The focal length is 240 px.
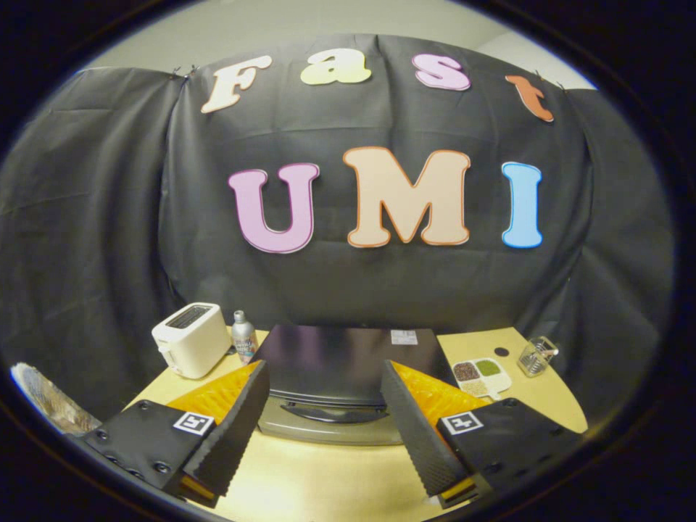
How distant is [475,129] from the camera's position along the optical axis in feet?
1.75

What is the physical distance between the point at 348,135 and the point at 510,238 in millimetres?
593

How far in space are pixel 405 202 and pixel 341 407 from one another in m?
0.56

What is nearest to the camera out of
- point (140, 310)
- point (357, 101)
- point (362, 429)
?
point (362, 429)

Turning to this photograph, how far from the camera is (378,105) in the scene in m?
0.55

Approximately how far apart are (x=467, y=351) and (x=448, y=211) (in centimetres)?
47.6

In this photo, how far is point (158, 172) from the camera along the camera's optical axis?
633 millimetres

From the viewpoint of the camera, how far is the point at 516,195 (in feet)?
1.88

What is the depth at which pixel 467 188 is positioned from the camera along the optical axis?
0.59 metres

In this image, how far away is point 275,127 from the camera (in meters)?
0.59

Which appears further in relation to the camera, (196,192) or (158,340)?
(196,192)

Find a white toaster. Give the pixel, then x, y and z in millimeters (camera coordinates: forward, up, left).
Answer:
(192, 339), at (445, -211, 366)

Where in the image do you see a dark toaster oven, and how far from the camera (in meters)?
[342, 370], 0.324 meters

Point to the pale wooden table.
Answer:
[328, 486]

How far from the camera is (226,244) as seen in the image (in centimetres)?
71.3

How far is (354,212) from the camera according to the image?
642 mm

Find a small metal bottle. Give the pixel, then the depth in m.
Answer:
(243,336), 0.502 m

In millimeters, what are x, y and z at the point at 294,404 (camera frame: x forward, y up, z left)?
(253, -218, 68)

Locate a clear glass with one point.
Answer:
[536,356]

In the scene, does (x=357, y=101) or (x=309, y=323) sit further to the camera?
(x=309, y=323)

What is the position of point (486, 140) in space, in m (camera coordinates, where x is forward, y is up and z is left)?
(0.538, 0.423, -0.427)

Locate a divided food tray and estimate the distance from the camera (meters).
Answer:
(482, 375), 0.475 meters

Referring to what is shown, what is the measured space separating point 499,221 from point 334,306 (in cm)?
59.8
